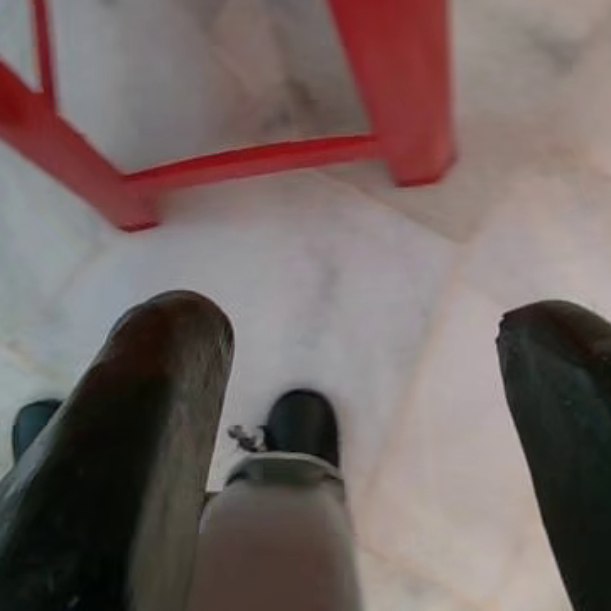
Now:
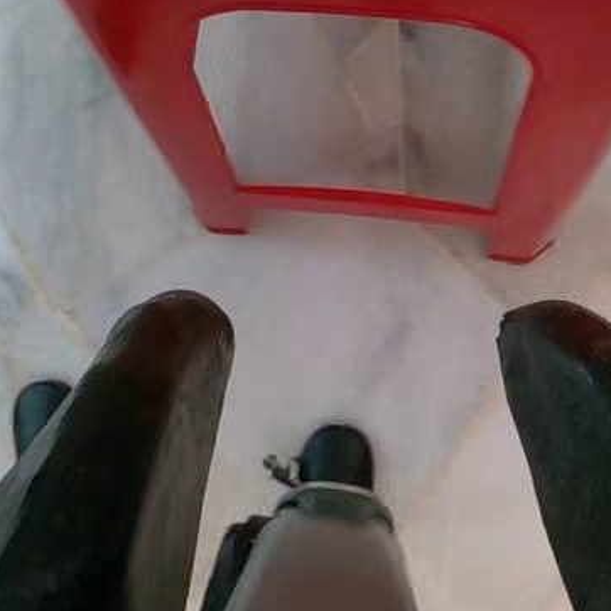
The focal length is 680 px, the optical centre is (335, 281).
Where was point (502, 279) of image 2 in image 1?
[418, 203]
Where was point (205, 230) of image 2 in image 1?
[119, 231]
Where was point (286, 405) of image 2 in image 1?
[240, 380]
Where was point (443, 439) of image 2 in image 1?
[398, 372]
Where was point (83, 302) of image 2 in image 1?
[20, 332]
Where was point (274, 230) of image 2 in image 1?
[185, 214]
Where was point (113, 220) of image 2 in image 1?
[28, 245]
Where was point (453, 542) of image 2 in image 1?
[433, 468]
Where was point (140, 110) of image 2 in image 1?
out of view
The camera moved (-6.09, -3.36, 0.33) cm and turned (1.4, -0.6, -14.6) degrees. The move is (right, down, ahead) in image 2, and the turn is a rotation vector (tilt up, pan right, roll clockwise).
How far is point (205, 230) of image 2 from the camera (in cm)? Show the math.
In image 1: (119, 231)
Lens distortion: small
With the camera's turn undone = (119, 231) rotated by (-1.4, 0.6, 14.6) degrees = (145, 196)
Parallax in x = 145 − 205 = -60 px
Pixels from centre = 145 − 335 = -190 px
Depth = (focal length × move right − pixels from centre × move ahead) / parallax = (680 × (-6.09) − (-190) × 0.33) / (-60) = (-4141.2 − (-62.7)) / (-60) = -4078.5 / (-60) = 68.0 cm
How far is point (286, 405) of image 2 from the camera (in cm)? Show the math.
In image 1: (240, 380)
Lens distortion: small
With the camera's turn undone = (240, 380) rotated by (-1.4, 0.6, 14.6) degrees = (223, 370)
Parallax in x = 223 − 286 = -63 px
Pixels from centre = 223 − 335 = -112 px
Depth = (focal length × move right − pixels from centre × move ahead) / parallax = (680 × (-6.09) − (-112) × 0.33) / (-63) = (-4141.2 − (-36.96)) / (-63) = -4104.24 / (-63) = 65.1 cm
